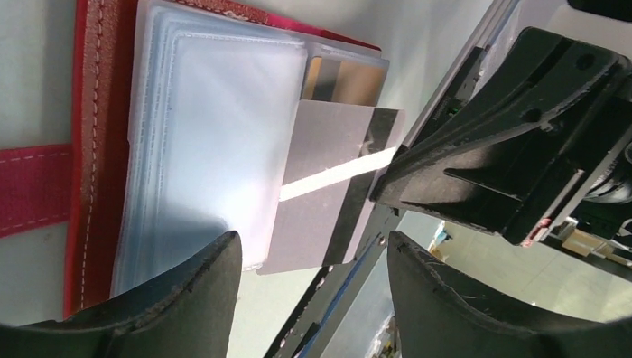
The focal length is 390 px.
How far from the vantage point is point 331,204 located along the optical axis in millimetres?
174

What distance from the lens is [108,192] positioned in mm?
102

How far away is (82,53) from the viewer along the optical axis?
3.29 inches

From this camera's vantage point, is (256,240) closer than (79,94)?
No

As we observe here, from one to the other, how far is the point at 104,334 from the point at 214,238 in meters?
0.086

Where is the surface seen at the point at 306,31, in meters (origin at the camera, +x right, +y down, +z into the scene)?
(-0.004, -0.058, 0.154)

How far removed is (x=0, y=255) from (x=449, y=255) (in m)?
5.108

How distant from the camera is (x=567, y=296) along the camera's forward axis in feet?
13.630

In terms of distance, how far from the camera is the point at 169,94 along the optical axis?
0.323ft

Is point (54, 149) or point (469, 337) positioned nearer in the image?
point (469, 337)

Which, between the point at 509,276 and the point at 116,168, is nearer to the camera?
the point at 116,168

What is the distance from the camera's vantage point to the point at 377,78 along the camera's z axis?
0.597 ft

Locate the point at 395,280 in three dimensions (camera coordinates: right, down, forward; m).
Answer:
(0.027, 0.035, 0.131)

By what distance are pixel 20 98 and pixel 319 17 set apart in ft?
0.370

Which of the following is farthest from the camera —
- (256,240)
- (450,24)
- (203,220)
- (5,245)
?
(450,24)

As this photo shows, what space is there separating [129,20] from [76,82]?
0.061 feet

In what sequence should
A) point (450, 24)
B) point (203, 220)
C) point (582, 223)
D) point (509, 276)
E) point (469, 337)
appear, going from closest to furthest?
point (469, 337) → point (203, 220) → point (582, 223) → point (450, 24) → point (509, 276)

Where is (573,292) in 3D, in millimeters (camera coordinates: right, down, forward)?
(2800, 1232, 4123)

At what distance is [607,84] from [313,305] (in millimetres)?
237

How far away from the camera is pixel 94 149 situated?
9.4 cm

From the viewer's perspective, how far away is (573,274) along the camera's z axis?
4.134 meters

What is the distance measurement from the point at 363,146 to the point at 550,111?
89 millimetres

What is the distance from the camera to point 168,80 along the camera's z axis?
9.7 cm
